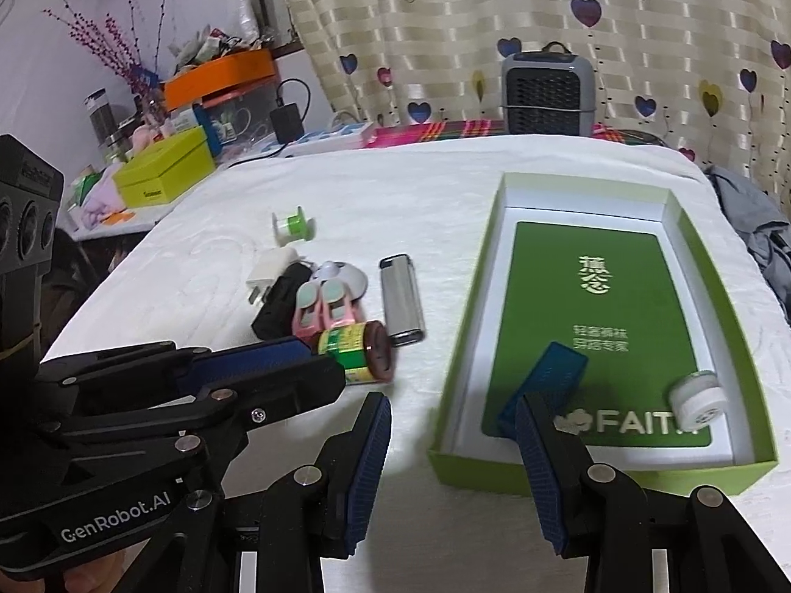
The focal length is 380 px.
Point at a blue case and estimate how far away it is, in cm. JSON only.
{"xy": [553, 372], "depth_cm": 17.3}
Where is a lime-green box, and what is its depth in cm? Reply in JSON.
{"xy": [604, 296], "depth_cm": 22.6}
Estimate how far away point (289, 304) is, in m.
0.236
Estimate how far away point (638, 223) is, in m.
0.284
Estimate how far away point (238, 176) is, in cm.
49.7
